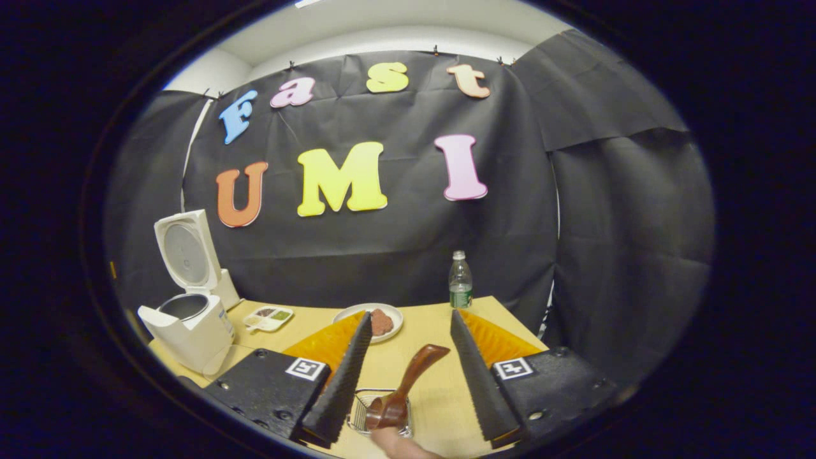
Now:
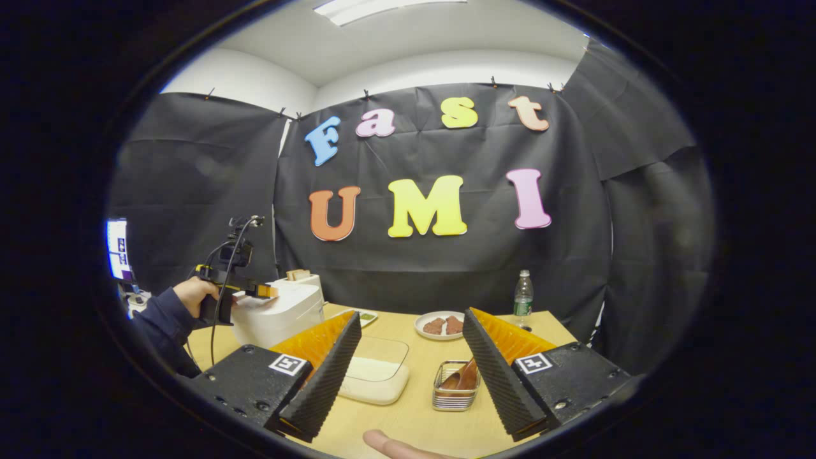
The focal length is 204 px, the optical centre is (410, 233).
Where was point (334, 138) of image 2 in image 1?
[247, 112]
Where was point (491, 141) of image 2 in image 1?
[420, 106]
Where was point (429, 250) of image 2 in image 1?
[346, 230]
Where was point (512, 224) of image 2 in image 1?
[440, 194]
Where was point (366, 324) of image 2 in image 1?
[283, 324]
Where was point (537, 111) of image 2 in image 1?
[478, 79]
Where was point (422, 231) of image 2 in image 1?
[335, 206]
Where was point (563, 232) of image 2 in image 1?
[502, 205]
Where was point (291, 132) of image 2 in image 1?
[209, 112]
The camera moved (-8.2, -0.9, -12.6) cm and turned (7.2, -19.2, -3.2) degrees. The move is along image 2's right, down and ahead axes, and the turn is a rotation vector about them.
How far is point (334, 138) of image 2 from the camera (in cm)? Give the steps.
In image 1: (247, 112)
Lens distortion: too large to triangulate
Depth by eye ≈ 105.0 cm
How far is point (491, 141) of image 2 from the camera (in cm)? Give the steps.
In image 1: (420, 106)
Lens distortion: too large to triangulate
Depth by eye ≈ 86.1 cm
